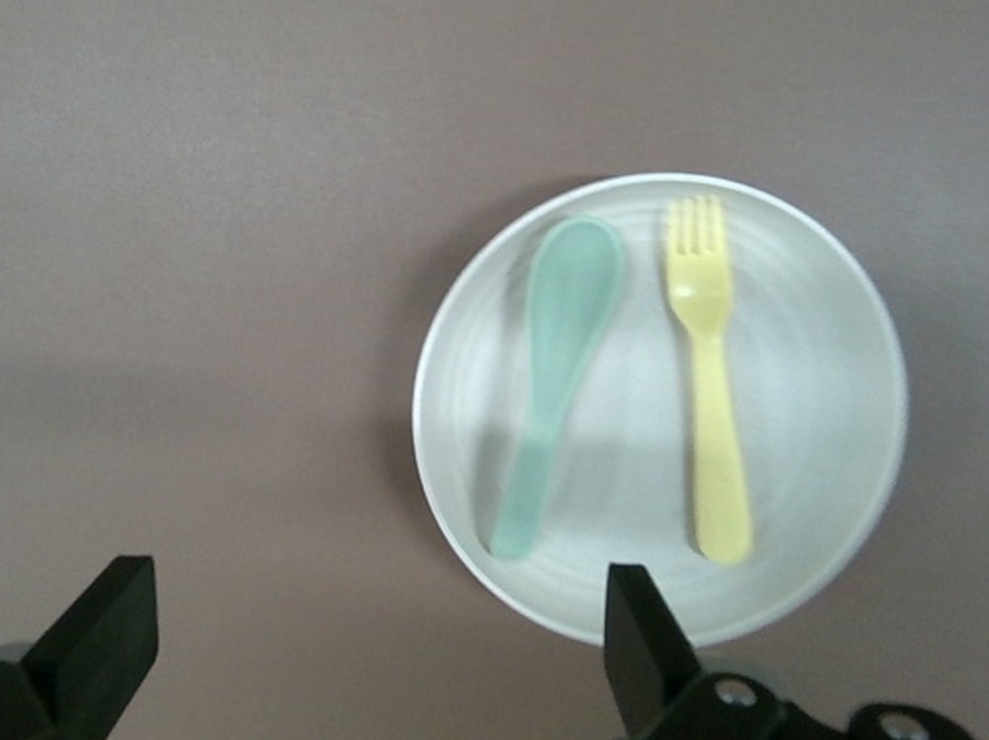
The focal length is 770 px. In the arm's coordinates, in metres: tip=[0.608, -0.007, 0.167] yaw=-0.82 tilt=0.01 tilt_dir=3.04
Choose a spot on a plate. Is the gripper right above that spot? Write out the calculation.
Plate: pixel (810, 339)
Where the gripper would land: (410, 420)
Offset right in the picture ≈ 0.174 m
Offset up in the picture ≈ 0.034 m
Picture right, in the arm's axes = (cos(yaw), sin(yaw)) = (cos(-0.82), sin(-0.82)) = (0.682, -0.731)
Picture up, in the arm's axes = (-sin(yaw), cos(yaw)) = (0.731, 0.682)
Move = offset right × picture right + offset up × picture up = 0.174 × (0.682, -0.731) + 0.034 × (0.731, 0.682) = (0.144, -0.104) m
Target = tip + move = (0.608, -0.007) + (0.144, -0.104) = (0.752, -0.111) m
Distance to move = √(0.144² + (-0.104)²) = 0.178 m
Lined up (within 0.02 m)? 0.178 ≥ 0.02, so no
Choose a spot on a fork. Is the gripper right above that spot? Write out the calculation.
Fork: pixel (696, 250)
Where the gripper would land: (410, 420)
Offset right in the picture ≈ 0.122 m
Offset up in the picture ≈ 0.072 m
Picture right, in the arm's axes = (cos(yaw), sin(yaw)) = (cos(-0.82), sin(-0.82)) = (0.682, -0.731)
Picture up, in the arm's axes = (-sin(yaw), cos(yaw)) = (0.731, 0.682)
Move = offset right × picture right + offset up × picture up = 0.122 × (0.682, -0.731) + 0.072 × (0.731, 0.682) = (0.136, -0.040) m
Target = tip + move = (0.608, -0.007) + (0.136, -0.040) = (0.744, -0.047) m
Distance to move = √(0.136² + (-0.040)²) = 0.142 m
Lined up (within 0.02 m)? 0.142 ≥ 0.02, so no
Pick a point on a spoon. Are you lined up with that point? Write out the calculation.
Spoon: pixel (578, 260)
Where the gripper would land: (410, 420)
Offset right in the picture ≈ 0.071 m
Offset up in the picture ≈ 0.069 m
Picture right, in the arm's axes = (cos(yaw), sin(yaw)) = (cos(-0.82), sin(-0.82)) = (0.682, -0.731)
Picture up, in the arm's axes = (-sin(yaw), cos(yaw)) = (0.731, 0.682)
Move = offset right × picture right + offset up × picture up = 0.071 × (0.682, -0.731) + 0.069 × (0.731, 0.682) = (0.099, -0.005) m
Target = tip + move = (0.608, -0.007) + (0.099, -0.005) = (0.707, -0.012) m
Distance to move = √(0.099² + (-0.005)²) = 0.099 m
Lined up (within 0.02 m)? 0.099 ≥ 0.02, so no
